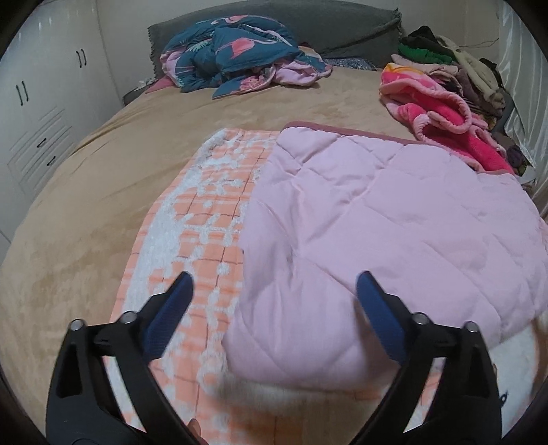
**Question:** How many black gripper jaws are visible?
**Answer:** Two jaws

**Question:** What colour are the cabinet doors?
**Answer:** The cabinet doors are white.

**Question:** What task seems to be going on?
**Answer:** The gripper seems to be folding or arranging bedding on a bed.

**Question:** How do the pink quilt near <376, 223> and the orange checked blanket near <202, 239> compare, which is closer to the camera?
**Answer:** pink quilt

**Question:** Nearer to camera: the surface at <227, 135>, or the surface at <273, 339>?
**Answer:** surface at <273, 339>

